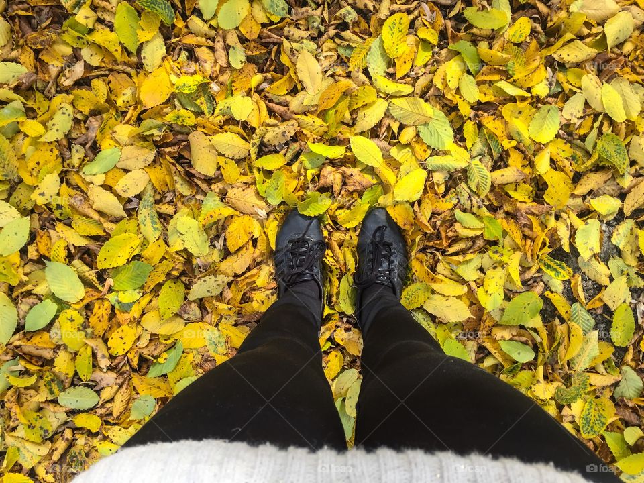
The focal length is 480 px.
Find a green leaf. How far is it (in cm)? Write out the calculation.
Pixel: (149, 217)
Edge pixels: (148, 184), (151, 242)
Span in pixels = sqrt((151 - 148)**2 + (242 - 184)**2) = 58 px
True span ~ 11.0 cm
Distance = focal length * true span / span in pixels = 480 * 11.0 / 58 = 91.0 cm
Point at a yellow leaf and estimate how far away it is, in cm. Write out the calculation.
Pixel: (395, 34)
Edge pixels: (392, 58), (398, 13)
Span in pixels = sqrt((398 - 392)**2 + (58 - 13)**2) = 45 px
True span ~ 8.5 cm
Distance = focal length * true span / span in pixels = 480 * 8.5 / 45 = 90.7 cm
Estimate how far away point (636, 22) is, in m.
0.888
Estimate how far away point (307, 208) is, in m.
0.927
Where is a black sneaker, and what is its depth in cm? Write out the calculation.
Pixel: (380, 255)
Edge pixels: (359, 322), (382, 208)
Span in pixels = sqrt((382 - 359)**2 + (322 - 208)**2) = 116 px
True span ~ 22.6 cm
Distance = focal length * true span / span in pixels = 480 * 22.6 / 116 = 93.5 cm
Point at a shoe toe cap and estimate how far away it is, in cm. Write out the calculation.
Pixel: (298, 229)
Edge pixels: (277, 234), (319, 223)
Span in pixels = sqrt((319 - 277)**2 + (234 - 223)**2) = 43 px
True span ~ 8.5 cm
Distance = focal length * true span / span in pixels = 480 * 8.5 / 43 = 94.9 cm
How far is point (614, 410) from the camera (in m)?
0.881
